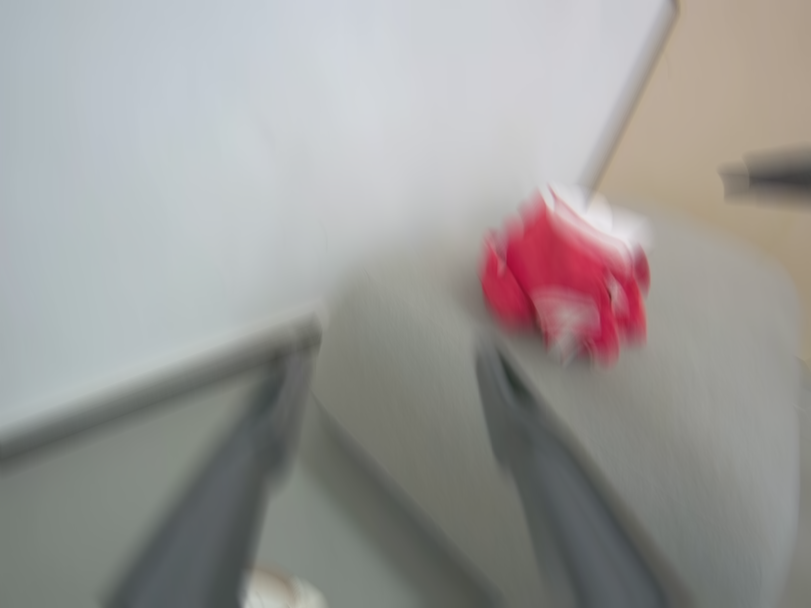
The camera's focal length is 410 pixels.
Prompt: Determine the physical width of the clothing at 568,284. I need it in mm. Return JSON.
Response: {"value_mm": 166}

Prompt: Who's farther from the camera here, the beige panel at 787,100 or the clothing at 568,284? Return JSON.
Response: {"value": "beige panel"}

